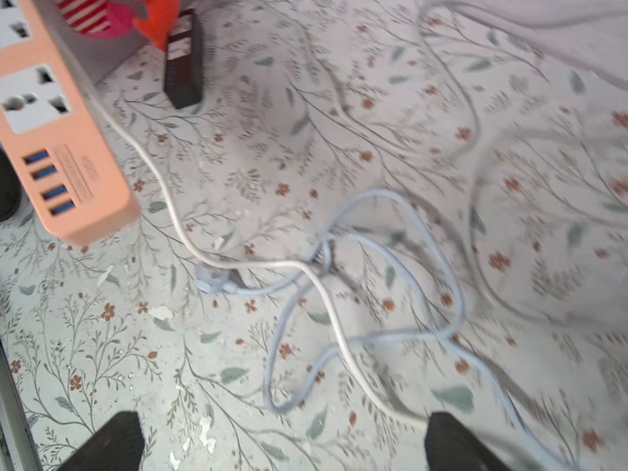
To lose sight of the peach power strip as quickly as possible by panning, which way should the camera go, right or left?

Right.

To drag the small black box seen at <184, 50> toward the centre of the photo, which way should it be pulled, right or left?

Right.

